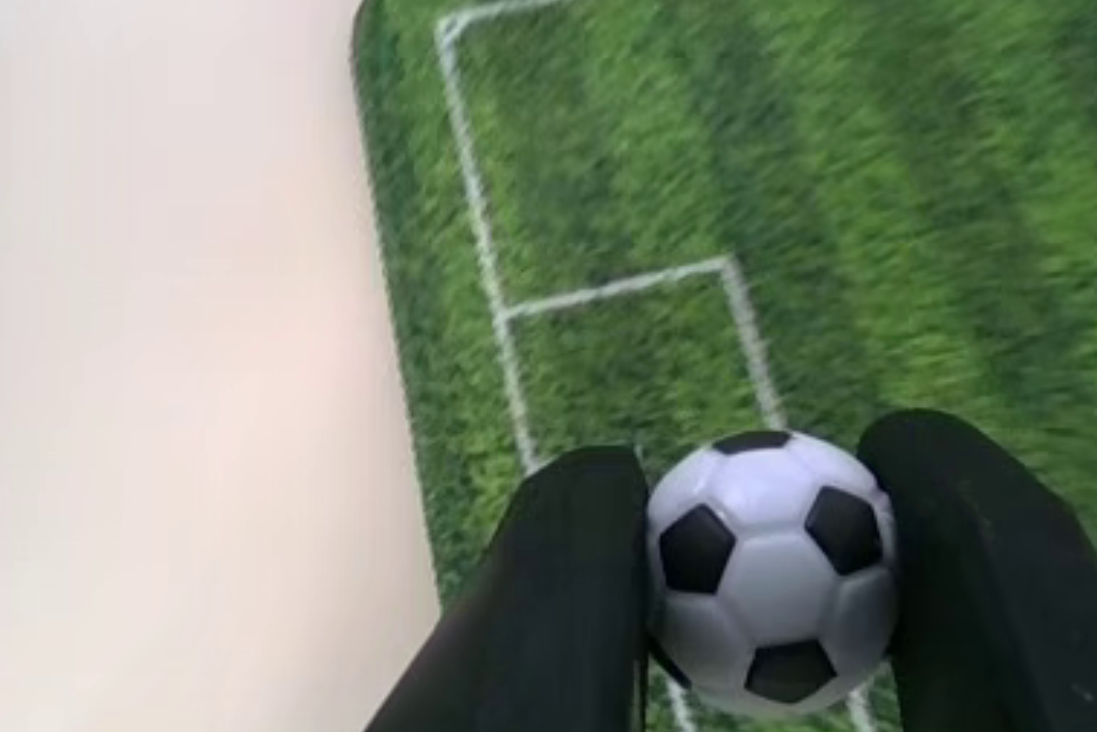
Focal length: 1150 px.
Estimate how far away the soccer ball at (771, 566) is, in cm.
8.9
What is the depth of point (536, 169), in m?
0.157
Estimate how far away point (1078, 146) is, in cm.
15.6
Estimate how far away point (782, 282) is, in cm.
15.0
